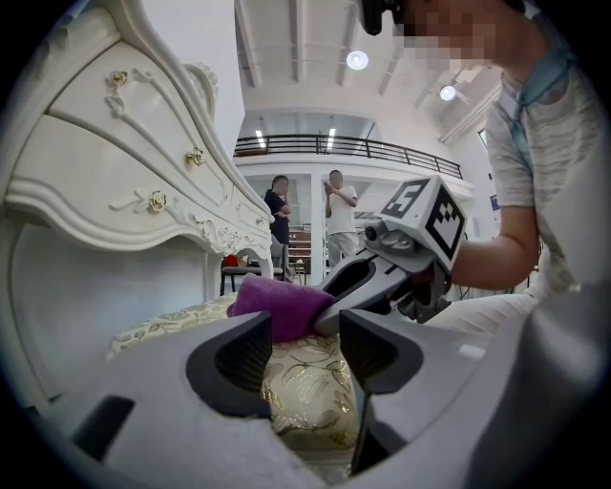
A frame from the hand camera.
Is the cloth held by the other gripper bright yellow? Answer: No, it's purple.
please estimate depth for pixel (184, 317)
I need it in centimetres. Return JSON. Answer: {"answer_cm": 14.3}
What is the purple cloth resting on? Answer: It is resting on a cream cushioned seat with a shiny gold floral pattern.
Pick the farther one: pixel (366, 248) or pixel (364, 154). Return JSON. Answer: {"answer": "pixel (364, 154)"}
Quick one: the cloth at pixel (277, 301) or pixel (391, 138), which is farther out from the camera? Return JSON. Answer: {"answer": "pixel (391, 138)"}
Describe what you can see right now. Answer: A person uses a gripper with black-and-white markers to hold a purple cloth on a gold-patterned cushioned seat beside an ornate cream dresser, while two people stand in the background.
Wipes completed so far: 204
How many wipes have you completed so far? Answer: I have completed 204 wipes so far.
